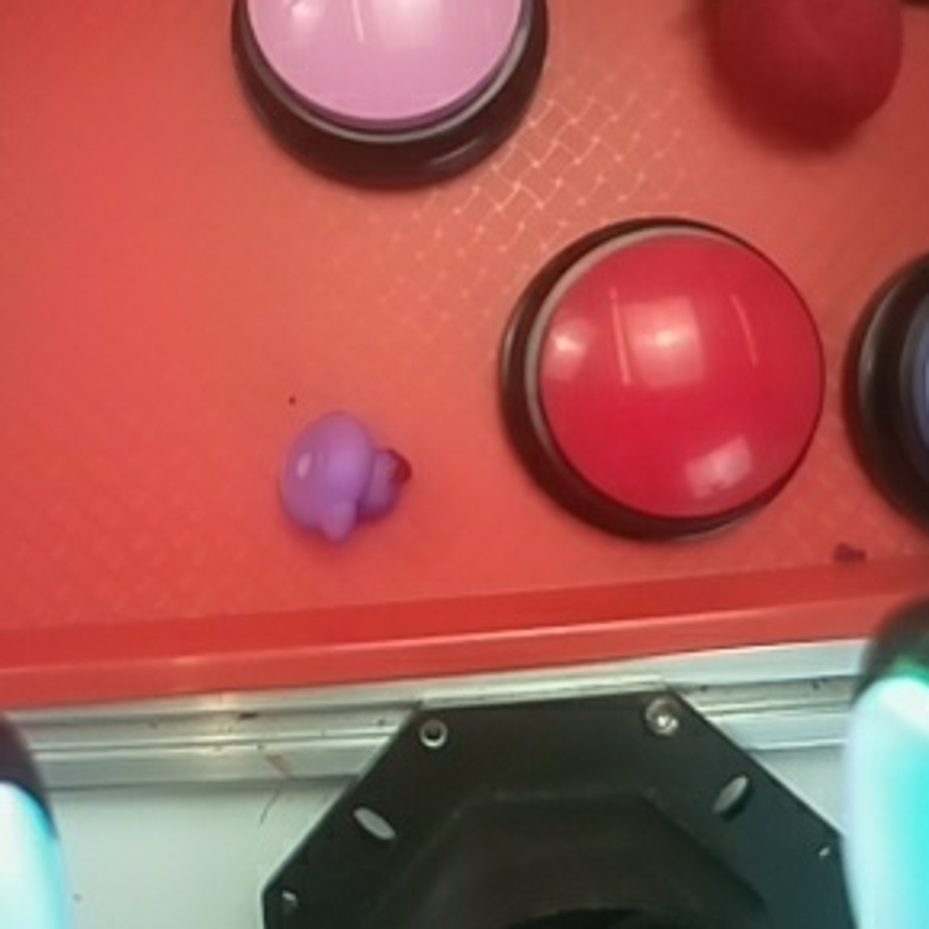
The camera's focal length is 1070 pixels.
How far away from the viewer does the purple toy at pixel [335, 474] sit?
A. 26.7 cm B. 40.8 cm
A
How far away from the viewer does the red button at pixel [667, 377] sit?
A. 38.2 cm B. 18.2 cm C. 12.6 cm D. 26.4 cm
D
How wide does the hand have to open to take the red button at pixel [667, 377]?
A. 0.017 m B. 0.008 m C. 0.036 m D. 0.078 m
D
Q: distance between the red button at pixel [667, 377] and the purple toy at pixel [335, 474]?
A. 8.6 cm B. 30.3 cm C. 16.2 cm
A
